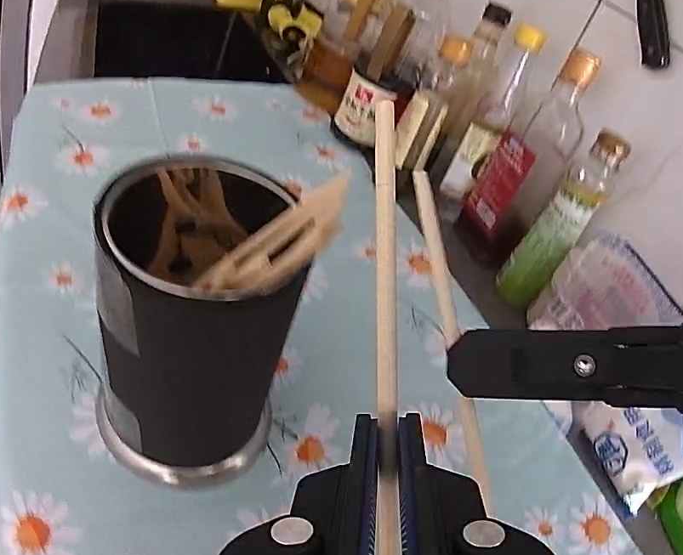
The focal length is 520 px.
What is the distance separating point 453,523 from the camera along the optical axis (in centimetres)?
8.1

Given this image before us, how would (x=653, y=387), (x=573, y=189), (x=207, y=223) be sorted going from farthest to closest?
(x=573, y=189) → (x=207, y=223) → (x=653, y=387)

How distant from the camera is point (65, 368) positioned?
0.333m

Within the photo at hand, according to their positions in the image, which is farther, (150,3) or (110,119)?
(150,3)

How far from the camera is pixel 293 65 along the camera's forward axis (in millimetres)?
833

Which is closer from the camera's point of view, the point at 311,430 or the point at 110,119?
the point at 311,430

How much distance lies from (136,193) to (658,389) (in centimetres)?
23.9

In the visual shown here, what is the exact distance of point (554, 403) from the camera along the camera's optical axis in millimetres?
436

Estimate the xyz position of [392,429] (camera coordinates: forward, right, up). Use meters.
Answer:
(0.120, 0.012, -0.036)

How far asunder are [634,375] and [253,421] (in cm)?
25.1

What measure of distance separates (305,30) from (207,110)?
379 millimetres

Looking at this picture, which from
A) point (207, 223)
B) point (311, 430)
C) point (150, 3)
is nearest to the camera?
point (207, 223)

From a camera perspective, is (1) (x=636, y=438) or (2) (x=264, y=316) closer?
(2) (x=264, y=316)

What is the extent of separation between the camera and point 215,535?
284mm

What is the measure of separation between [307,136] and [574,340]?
59.5cm

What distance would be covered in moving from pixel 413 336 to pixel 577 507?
207mm

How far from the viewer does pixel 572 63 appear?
452mm

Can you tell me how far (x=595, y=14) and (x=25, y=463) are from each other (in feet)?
2.111

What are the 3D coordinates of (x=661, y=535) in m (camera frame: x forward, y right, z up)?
(0.366, 0.283, -0.232)

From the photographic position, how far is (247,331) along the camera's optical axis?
0.229m

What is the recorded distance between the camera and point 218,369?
0.239 meters

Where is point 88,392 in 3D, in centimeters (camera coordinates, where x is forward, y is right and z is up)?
(32.7, -17.5, -7.6)

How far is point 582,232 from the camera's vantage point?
0.510 metres
